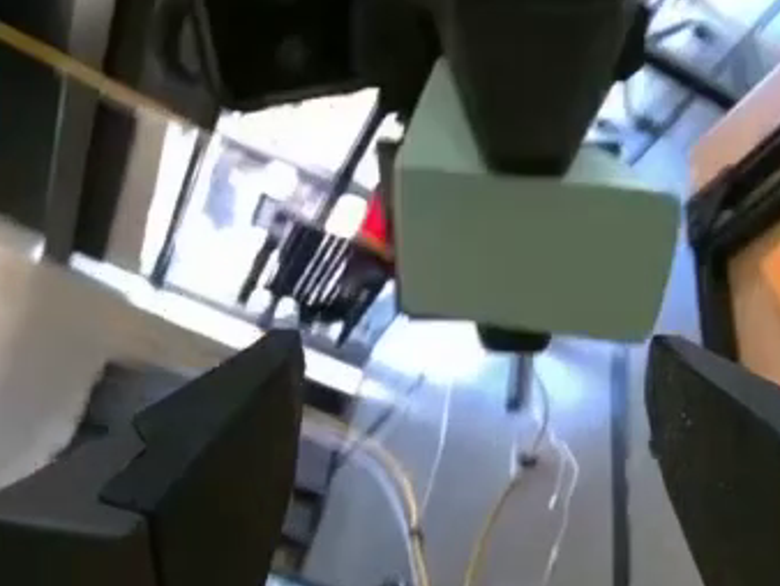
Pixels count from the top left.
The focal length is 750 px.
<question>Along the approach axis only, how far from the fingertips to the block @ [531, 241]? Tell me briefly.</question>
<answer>Depth-wise, along the approach, the block @ [531, 241] lies in front of the fingers by 11 mm.</answer>
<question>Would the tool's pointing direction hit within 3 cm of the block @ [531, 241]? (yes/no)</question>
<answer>Yes.</answer>
